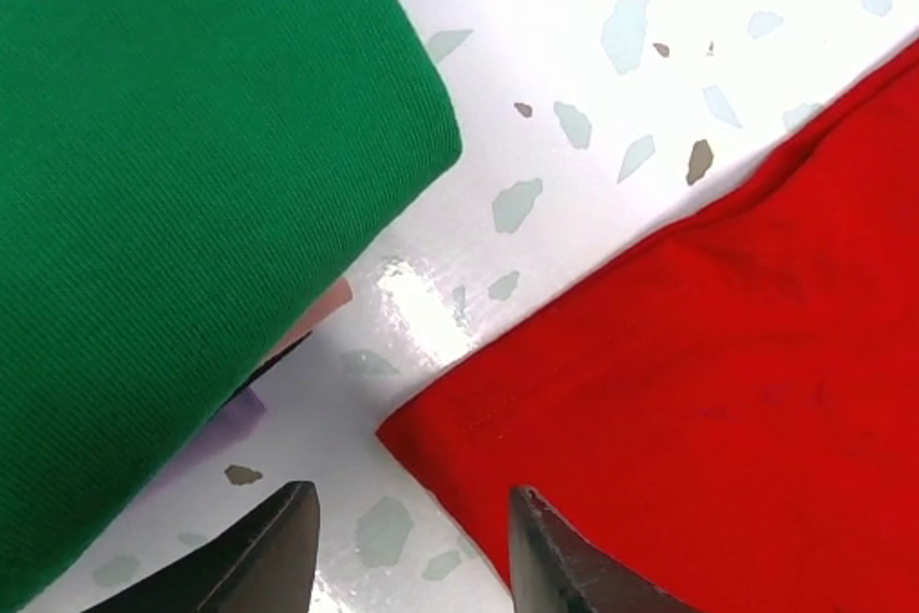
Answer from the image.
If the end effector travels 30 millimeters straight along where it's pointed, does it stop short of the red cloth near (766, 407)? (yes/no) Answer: yes
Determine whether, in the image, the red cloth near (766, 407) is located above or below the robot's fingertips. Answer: above
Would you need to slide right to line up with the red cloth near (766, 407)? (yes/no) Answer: yes
